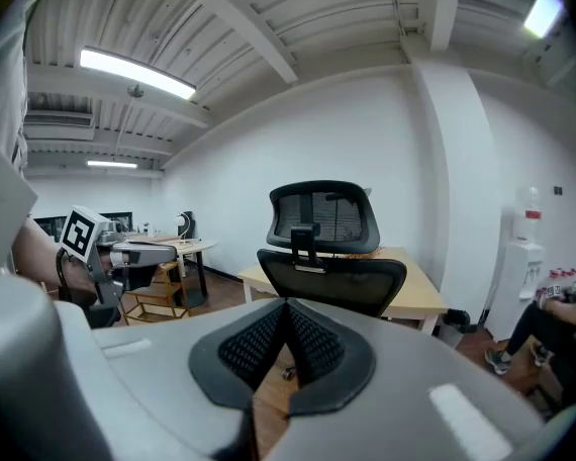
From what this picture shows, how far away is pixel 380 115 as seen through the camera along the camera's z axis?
3.656ft

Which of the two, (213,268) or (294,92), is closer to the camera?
(294,92)

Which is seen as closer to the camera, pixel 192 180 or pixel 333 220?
pixel 333 220

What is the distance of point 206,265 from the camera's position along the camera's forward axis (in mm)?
2709

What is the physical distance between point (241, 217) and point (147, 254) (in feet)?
6.522

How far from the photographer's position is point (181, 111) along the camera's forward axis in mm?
1632

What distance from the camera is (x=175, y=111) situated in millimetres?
1554

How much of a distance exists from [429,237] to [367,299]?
125.1cm

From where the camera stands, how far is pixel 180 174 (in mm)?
2876

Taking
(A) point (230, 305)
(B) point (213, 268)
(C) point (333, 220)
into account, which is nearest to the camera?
(C) point (333, 220)

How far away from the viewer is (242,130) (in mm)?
1902

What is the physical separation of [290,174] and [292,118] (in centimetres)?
68.0

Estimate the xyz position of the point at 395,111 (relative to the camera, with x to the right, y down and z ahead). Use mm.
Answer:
(1028, -1121, 1036)

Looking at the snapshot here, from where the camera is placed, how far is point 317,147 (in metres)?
1.463

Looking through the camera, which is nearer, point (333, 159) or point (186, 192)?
point (333, 159)

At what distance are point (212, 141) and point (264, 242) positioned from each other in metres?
1.966

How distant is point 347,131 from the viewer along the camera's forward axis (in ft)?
4.256

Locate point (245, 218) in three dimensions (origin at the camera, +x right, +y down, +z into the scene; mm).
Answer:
(-596, -160, 2064)

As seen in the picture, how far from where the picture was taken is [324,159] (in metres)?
1.452

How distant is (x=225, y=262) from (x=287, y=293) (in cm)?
208.1

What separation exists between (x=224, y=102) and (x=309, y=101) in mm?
1471

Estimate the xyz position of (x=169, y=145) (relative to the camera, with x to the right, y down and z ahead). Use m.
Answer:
(-2.806, -1.994, 2.751)

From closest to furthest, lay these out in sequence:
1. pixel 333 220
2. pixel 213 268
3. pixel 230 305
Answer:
1. pixel 333 220
2. pixel 230 305
3. pixel 213 268
